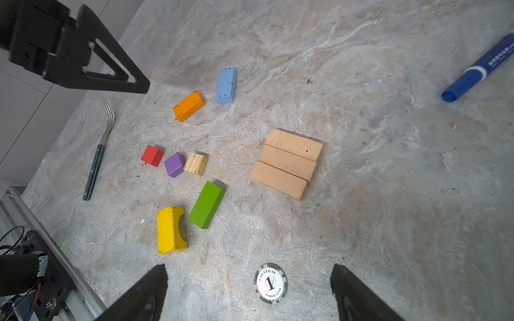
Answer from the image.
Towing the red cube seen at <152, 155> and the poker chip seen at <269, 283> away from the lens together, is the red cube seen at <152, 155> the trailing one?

No

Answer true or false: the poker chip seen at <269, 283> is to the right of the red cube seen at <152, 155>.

True

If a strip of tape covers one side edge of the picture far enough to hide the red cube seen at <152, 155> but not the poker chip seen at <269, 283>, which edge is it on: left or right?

Left

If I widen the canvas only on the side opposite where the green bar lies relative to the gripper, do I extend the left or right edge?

Right

